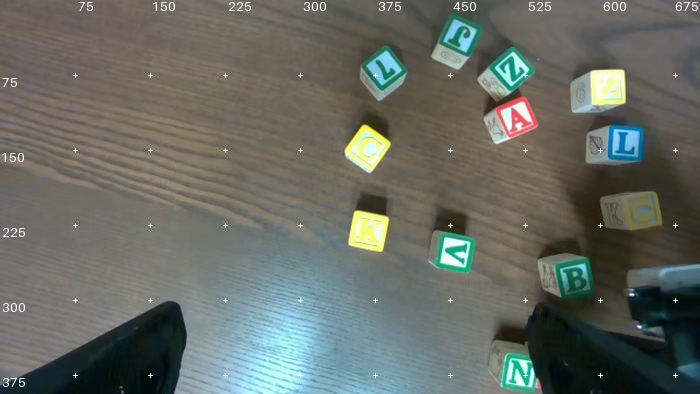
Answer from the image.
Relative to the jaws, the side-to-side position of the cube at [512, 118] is 13.8 centimetres to the right.
